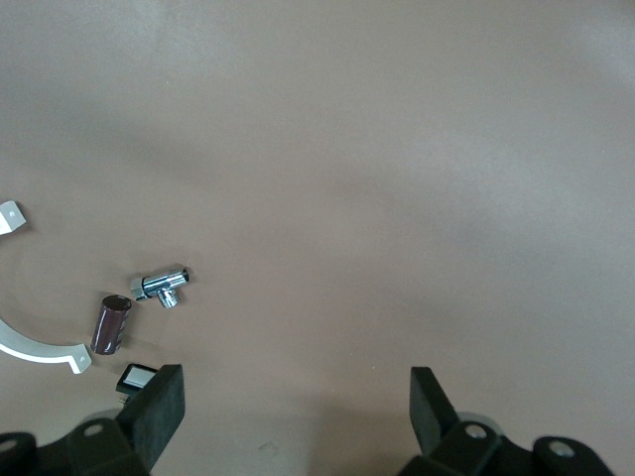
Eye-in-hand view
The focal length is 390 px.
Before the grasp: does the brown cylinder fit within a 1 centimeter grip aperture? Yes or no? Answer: No.
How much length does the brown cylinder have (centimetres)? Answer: 7 centimeters.
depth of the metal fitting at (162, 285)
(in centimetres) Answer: 41 centimeters.
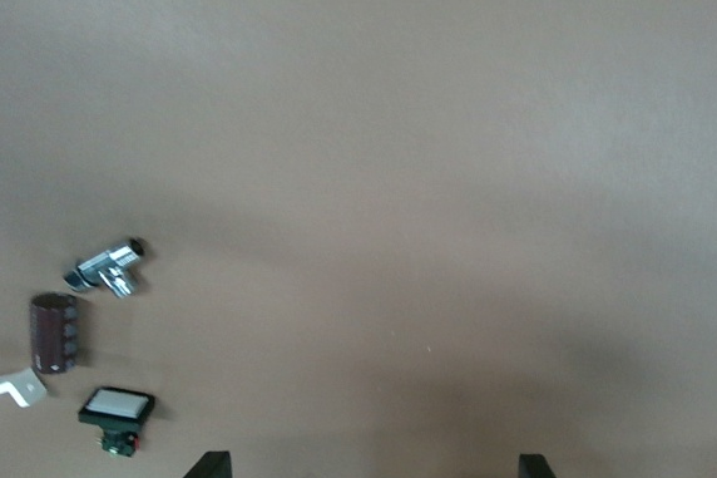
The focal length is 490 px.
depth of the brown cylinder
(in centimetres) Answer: 37 centimeters.
